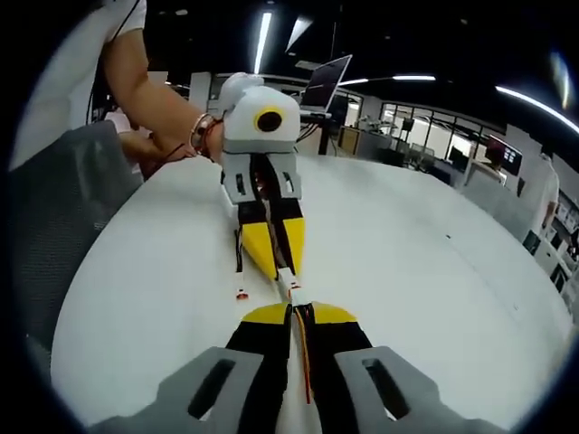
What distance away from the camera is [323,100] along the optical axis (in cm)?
56.6

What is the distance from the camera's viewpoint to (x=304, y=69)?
14.807 ft

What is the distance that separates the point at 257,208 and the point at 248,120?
8.2 centimetres

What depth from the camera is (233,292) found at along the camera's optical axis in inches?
6.05

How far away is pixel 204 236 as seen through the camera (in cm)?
20.9

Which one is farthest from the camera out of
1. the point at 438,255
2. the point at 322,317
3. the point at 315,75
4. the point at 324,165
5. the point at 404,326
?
the point at 315,75

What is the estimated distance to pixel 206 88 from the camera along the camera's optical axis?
475.1 centimetres

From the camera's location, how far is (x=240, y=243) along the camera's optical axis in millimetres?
208

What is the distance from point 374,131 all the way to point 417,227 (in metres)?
5.466

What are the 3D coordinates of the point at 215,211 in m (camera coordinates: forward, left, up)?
(0.260, 0.116, 0.014)

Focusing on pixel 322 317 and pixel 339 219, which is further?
pixel 339 219

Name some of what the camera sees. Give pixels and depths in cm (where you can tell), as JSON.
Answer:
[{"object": "bench", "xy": [434, 298], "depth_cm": 16.4}, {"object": "orange wire", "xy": [304, 362]}]

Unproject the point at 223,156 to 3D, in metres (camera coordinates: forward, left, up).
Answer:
(0.182, 0.076, 0.066)

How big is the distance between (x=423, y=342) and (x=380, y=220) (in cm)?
21.8

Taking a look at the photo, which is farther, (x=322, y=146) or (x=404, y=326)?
(x=322, y=146)

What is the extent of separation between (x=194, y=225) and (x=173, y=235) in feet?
0.109

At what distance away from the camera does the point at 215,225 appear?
231 mm

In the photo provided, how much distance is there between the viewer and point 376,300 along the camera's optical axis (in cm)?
16.3
